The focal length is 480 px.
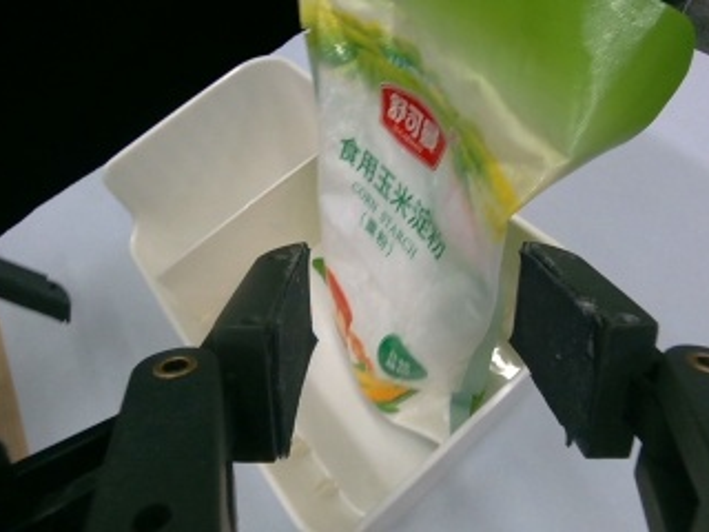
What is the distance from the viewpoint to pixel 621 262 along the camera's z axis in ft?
0.838

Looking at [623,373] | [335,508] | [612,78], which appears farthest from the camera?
[335,508]

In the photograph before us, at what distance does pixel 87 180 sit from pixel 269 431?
434 millimetres

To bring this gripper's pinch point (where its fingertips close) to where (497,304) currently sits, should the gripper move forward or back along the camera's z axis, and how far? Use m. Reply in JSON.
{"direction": "forward", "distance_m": 0.035}

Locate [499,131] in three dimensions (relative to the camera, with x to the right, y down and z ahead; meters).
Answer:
(0.038, -0.035, 0.124)

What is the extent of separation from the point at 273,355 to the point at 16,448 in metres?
0.353

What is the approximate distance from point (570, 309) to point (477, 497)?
0.571 ft

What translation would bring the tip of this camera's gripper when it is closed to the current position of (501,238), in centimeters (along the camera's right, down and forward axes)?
(2.3, -1.4, 1.4)

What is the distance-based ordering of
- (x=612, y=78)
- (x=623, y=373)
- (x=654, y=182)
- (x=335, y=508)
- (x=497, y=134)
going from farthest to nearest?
(x=654, y=182) > (x=335, y=508) > (x=497, y=134) > (x=612, y=78) > (x=623, y=373)

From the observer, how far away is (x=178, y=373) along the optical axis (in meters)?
0.070

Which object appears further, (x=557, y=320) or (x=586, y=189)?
(x=586, y=189)

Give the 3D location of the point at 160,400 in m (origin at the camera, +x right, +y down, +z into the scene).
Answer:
(-0.025, 0.018, 0.065)

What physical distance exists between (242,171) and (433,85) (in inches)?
7.89

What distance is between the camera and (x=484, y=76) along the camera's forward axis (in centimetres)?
12.6

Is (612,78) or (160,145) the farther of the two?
(160,145)

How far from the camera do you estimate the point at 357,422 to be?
0.831ft

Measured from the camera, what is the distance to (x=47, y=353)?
34.8 centimetres

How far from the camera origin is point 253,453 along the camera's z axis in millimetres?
78

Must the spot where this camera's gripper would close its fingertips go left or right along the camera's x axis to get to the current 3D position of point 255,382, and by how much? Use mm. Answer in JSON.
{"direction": "left", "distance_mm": 31}

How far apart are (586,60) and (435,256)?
85 mm

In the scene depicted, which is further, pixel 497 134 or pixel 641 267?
pixel 641 267

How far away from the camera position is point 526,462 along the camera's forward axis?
0.220 m

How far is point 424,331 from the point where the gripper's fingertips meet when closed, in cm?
7.0

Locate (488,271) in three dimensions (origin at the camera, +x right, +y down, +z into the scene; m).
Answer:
(0.040, 0.002, 0.141)

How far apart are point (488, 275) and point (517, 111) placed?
0.157 feet

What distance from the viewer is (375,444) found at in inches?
9.60

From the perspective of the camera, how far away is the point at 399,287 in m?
0.190
